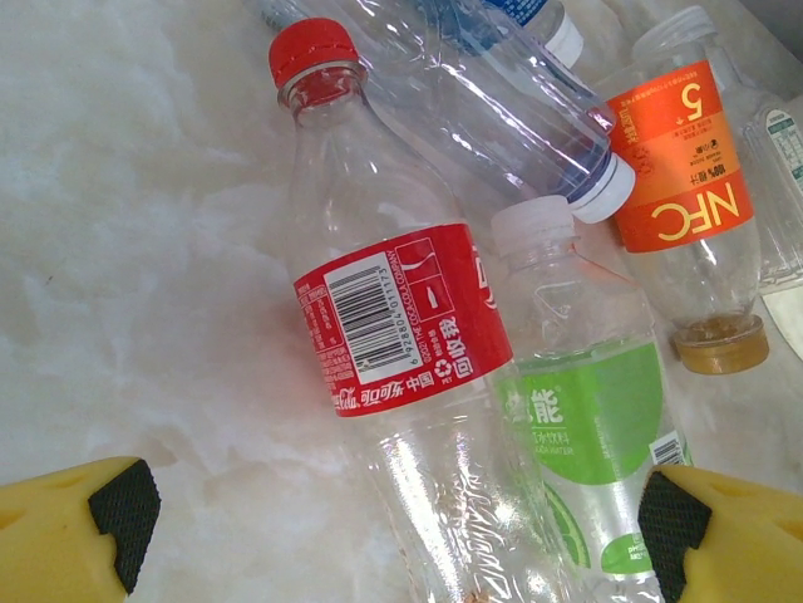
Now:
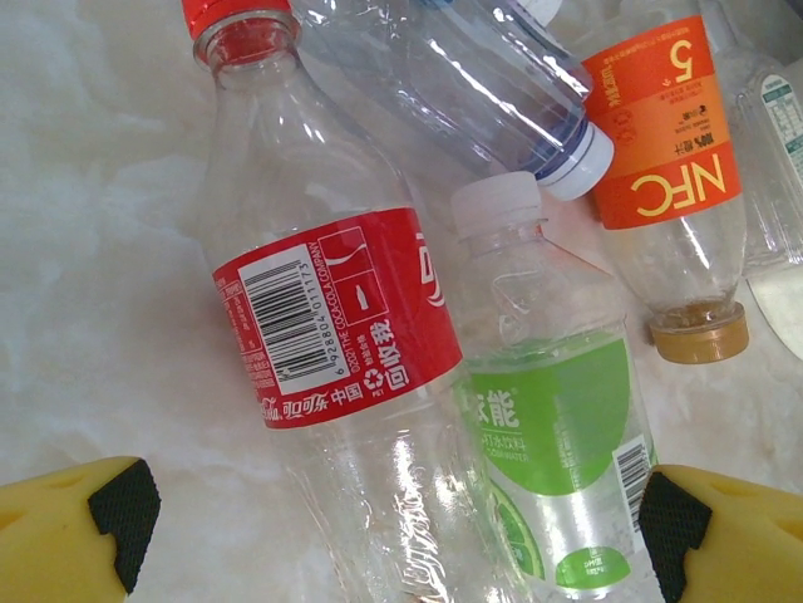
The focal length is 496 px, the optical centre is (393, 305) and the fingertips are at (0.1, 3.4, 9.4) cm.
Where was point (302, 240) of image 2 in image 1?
[381, 249]
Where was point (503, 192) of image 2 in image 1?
[538, 214]
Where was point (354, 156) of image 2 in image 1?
[417, 179]
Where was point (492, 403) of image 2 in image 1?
[536, 402]
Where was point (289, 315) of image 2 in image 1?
[369, 313]
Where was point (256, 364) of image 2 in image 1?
[336, 359]
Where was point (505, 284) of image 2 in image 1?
[545, 293]
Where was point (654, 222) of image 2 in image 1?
[674, 246]
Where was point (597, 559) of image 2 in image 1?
[640, 544]
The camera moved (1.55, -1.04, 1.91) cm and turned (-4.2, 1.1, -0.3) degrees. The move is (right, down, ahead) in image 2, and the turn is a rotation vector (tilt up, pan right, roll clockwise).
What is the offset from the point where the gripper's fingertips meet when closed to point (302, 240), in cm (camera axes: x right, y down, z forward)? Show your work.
In image 1: (381, 249)
Lens distortion: small
With the camera's turn undone = (381, 249) rotated by (4.2, -1.1, 0.3) degrees = (372, 212)
Disparity in x = 372 − 302 = 70 px
Pixels from centre = 372 − 393 = -21 px
Depth = (focal length × move right − pixels from centre × move ahead) ÷ disparity = (496 × 1.55 − (-21) × 1.91) ÷ 70 = (768.8 − (-40.11)) ÷ 70 = 808.91 ÷ 70 = 11.6 cm
Right of the camera = (x − centre x) × depth ÷ focal length = (302 − 393) × 11.6 ÷ 496 = -2.1 cm
Down from the camera = (y − centre y) × depth ÷ focal length = (240 − 305) × 11.6 ÷ 496 = -1.5 cm
From the fingertips = (right, down, depth) − fingertips = (-2.1, -1.5, 11.6) − (0.1, 3.4, 9.4) = (-2.2, -4.9, 2.2) cm
Is that point where the fingertips would close? no
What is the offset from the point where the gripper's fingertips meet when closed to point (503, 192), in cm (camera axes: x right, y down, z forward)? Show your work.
In image 1: (538, 214)
Lens distortion: small
With the camera's turn undone = (538, 214) rotated by (4.2, -1.1, 0.3) degrees = (531, 177)
Disparity in x = 531 − 503 = 28 px
Pixels from centre = 531 − 393 = 138 px
Depth = (focal length × move right − pixels from centre × move ahead) ÷ disparity = (496 × 1.55 − 138 × 1.91) ÷ 28 = (768.8 − 263.58) ÷ 28 = 505.22 ÷ 28 = 18.0 cm
Right of the camera = (x − centre x) × depth ÷ focal length = (503 − 393) × 18.0 ÷ 496 = 4.0 cm
Down from the camera = (y − centre y) × depth ÷ focal length = (192 − 305) × 18.0 ÷ 496 = -4.1 cm
From the fingertips = (right, down, depth) − fingertips = (4.0, -4.1, 18.0) − (0.1, 3.4, 9.4) = (3.9, -7.5, 8.6) cm
Is that point where the fingertips would close? no
